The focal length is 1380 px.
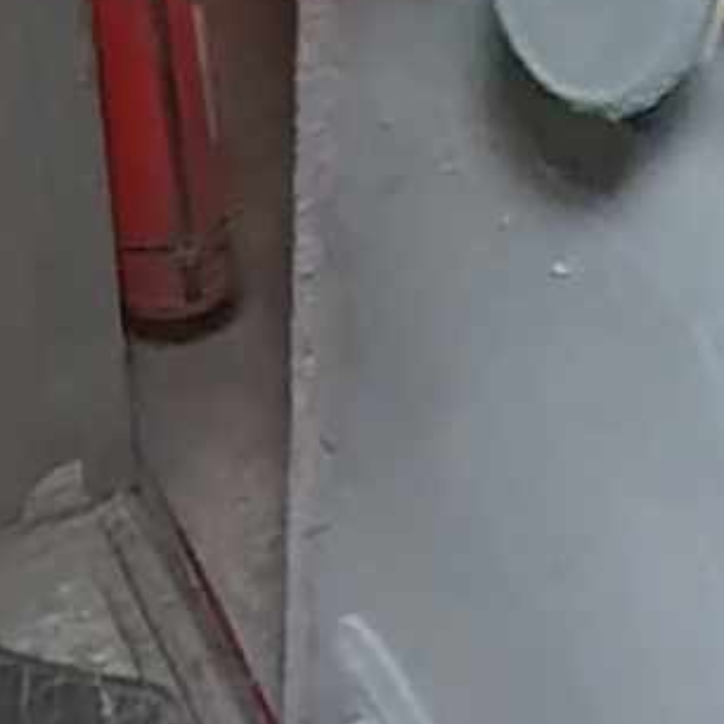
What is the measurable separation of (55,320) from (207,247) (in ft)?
0.668

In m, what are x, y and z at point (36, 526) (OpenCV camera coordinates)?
(-0.386, 0.194, 1.637)

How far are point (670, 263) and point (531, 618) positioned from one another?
0.891 feet

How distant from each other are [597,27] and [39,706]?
1.222 metres

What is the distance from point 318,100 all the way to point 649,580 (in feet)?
1.063

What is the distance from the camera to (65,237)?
5.042 ft

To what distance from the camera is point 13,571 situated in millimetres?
1603

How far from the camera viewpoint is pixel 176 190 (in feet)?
5.897

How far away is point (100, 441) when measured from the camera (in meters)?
1.661

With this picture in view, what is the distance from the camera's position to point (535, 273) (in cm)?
68.0

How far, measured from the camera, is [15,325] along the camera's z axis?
1569 millimetres

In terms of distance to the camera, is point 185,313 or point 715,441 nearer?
point 715,441

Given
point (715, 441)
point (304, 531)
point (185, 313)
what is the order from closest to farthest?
point (715, 441) → point (304, 531) → point (185, 313)

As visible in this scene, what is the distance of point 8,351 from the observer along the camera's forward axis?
1.579m

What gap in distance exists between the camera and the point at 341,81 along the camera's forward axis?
778mm

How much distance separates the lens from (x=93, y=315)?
1.603m

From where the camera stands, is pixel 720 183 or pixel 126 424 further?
pixel 126 424

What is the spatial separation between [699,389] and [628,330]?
49mm

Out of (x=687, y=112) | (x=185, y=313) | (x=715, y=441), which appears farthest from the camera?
(x=185, y=313)

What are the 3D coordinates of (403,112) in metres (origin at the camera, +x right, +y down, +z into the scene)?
(0.023, -0.136, 0.744)

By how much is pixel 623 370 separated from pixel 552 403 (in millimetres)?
72

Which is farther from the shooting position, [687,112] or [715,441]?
[715,441]

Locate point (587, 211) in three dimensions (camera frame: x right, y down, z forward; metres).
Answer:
(0.101, -0.068, 0.621)
